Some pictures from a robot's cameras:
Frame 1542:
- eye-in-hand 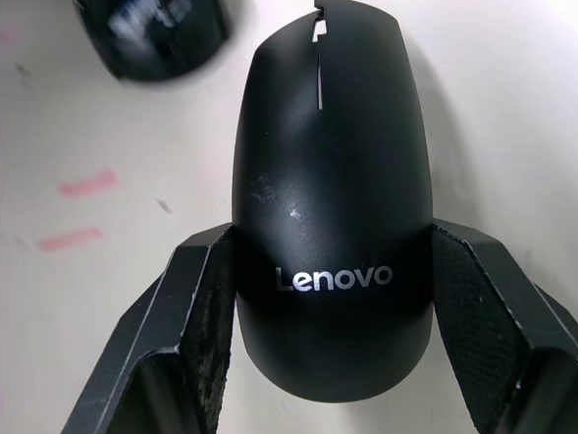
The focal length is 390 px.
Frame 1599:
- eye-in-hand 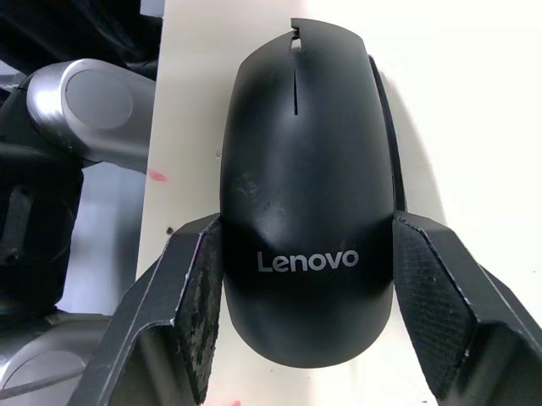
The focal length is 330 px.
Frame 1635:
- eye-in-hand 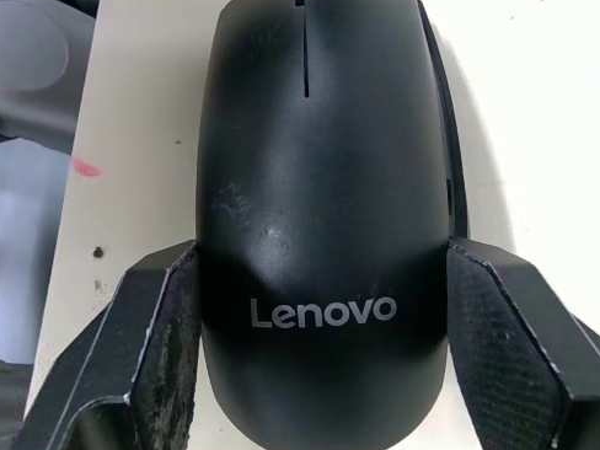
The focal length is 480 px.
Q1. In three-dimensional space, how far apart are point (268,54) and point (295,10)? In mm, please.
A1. 12

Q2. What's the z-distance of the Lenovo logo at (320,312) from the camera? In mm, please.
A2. 85

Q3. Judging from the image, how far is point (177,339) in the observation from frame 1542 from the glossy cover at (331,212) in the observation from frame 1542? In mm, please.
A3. 42

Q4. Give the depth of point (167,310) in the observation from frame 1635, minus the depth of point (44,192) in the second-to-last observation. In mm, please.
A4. -193

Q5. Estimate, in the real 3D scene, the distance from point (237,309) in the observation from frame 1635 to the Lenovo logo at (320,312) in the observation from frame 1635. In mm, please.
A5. 15

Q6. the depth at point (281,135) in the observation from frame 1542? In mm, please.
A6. 93

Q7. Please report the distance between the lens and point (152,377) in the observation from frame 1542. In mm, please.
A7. 56

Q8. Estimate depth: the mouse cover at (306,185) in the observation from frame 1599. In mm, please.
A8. 87

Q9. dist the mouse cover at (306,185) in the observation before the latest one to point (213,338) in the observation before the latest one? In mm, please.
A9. 44

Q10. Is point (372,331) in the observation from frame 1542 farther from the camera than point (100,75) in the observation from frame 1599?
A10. nope

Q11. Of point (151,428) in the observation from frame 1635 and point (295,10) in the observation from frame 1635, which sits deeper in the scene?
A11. point (295,10) in the observation from frame 1635

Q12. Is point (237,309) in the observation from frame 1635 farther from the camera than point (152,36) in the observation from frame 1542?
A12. nope

